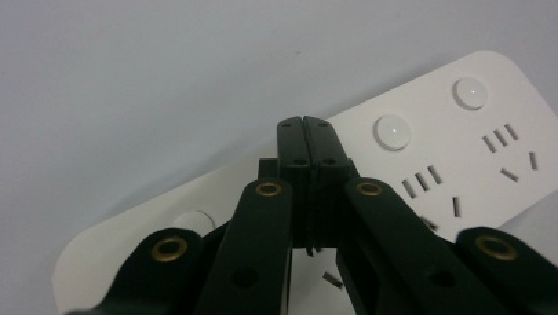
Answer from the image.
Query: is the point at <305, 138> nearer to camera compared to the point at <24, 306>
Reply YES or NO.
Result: YES
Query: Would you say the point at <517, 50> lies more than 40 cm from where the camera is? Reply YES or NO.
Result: NO
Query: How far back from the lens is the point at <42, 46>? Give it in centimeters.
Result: The point at <42, 46> sits about 15 cm away.
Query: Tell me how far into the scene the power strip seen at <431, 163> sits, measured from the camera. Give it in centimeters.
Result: The camera is 12 cm from the power strip seen at <431, 163>.
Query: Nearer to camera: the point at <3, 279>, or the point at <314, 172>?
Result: The point at <314, 172> is closest.
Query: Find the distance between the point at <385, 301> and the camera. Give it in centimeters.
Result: The camera is 6 cm from the point at <385, 301>.
